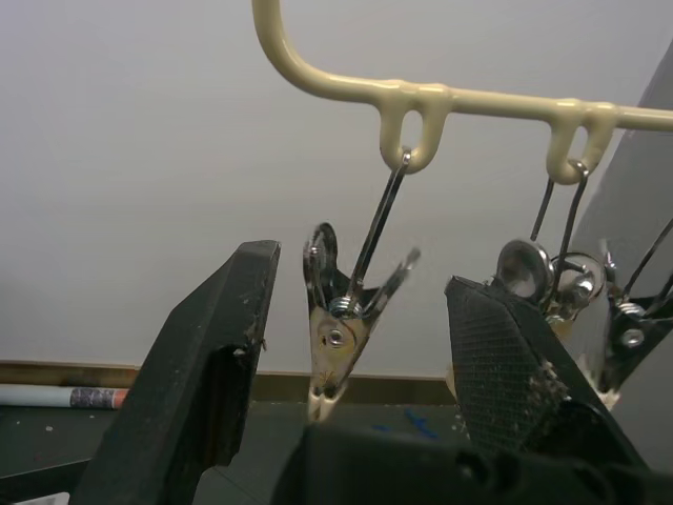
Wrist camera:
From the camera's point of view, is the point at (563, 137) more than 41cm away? no
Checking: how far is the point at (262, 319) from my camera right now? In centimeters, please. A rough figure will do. 7
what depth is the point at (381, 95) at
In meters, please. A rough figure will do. 0.15
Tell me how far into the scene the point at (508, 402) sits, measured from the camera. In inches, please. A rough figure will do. 3
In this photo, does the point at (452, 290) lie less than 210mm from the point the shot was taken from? yes
